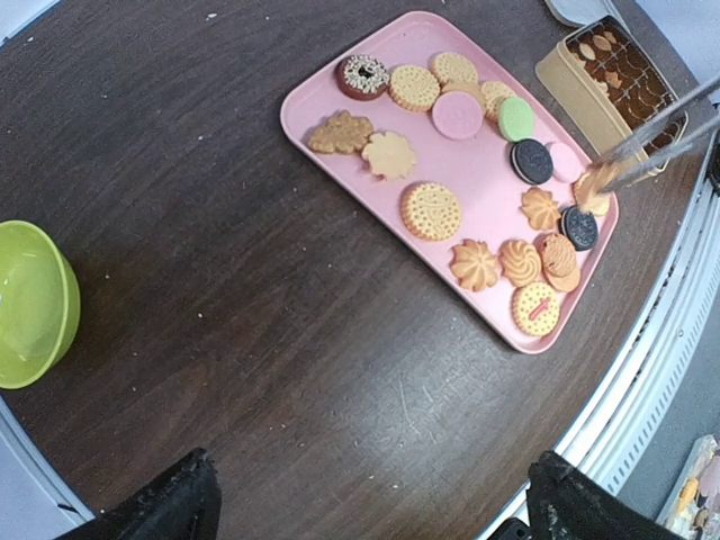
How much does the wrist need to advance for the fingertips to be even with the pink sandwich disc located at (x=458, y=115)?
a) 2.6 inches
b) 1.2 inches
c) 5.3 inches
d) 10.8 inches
d
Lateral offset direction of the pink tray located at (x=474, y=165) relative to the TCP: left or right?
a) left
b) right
b
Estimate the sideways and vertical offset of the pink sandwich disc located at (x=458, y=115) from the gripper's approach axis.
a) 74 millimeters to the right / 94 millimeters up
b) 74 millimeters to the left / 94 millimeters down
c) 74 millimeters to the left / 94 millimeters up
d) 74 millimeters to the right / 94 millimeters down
a
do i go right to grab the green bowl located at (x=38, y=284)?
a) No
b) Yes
a
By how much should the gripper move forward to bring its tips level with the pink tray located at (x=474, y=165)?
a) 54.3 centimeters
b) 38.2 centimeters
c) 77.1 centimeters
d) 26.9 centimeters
d
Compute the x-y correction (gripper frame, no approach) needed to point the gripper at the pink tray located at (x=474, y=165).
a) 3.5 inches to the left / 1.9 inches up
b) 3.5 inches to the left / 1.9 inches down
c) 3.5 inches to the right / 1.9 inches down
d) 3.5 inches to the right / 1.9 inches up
d
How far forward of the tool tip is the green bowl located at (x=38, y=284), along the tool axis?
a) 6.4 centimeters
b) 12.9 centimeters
b
